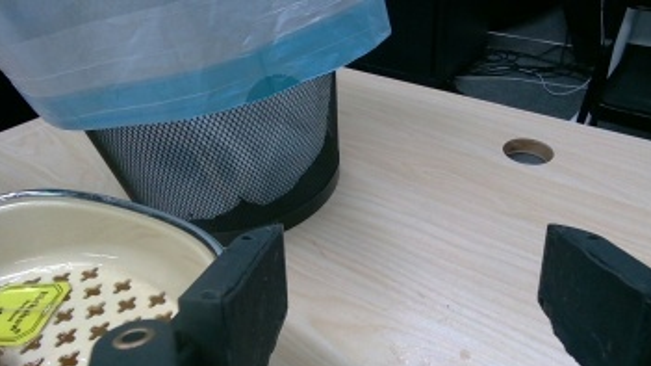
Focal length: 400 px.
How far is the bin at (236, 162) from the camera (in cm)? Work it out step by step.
Actual size ≈ 17.4 cm
Edge pixels: (129, 194), (338, 144)
Size in pixels = √((338 - 129)² + (194 - 144)²) = 215 px
Distance from the camera = focal length × actual size / size in pixels = 400 × 17.4 / 215 = 32.4 cm
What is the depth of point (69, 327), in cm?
14.6
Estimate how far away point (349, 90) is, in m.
0.534
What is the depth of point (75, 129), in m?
0.228
